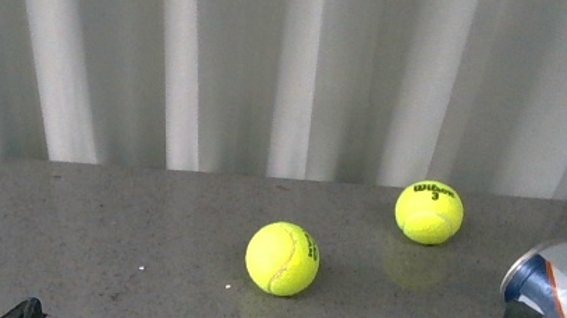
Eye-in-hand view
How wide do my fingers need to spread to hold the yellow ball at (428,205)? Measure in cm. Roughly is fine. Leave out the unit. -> 7
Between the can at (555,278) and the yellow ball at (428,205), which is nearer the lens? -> can
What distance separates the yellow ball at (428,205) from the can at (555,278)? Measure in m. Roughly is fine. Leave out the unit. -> 0.21
